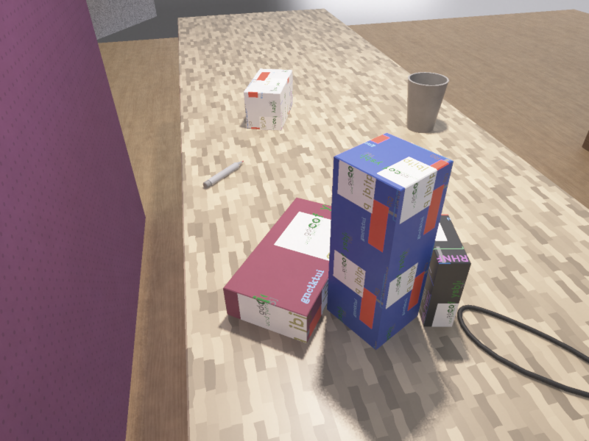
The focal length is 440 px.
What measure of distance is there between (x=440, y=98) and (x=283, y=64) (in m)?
0.509

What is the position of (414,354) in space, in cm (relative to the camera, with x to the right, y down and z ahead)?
(11.6, 12.9, 42.0)

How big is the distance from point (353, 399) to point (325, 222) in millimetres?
209

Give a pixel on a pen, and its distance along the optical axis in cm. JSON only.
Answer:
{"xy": [221, 174], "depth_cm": 67.8}

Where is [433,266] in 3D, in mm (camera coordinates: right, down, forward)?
(130, 43, 410)

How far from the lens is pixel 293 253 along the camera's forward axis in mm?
479

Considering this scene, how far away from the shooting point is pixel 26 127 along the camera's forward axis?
0.861 meters

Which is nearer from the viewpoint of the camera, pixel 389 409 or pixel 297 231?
pixel 389 409

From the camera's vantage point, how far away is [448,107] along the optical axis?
2.935ft

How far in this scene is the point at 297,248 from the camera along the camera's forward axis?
48.6 cm

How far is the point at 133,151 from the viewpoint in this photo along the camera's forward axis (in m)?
2.602

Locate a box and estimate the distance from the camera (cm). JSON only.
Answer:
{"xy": [445, 277], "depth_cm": 40.3}

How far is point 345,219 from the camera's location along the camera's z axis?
37.7cm

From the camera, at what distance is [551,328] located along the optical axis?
1.453ft

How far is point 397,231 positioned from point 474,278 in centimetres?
21.3

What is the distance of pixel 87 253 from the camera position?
112.7cm

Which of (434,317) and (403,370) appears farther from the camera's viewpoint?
(434,317)

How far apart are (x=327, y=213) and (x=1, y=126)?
611 millimetres

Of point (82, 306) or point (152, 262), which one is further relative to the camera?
point (152, 262)
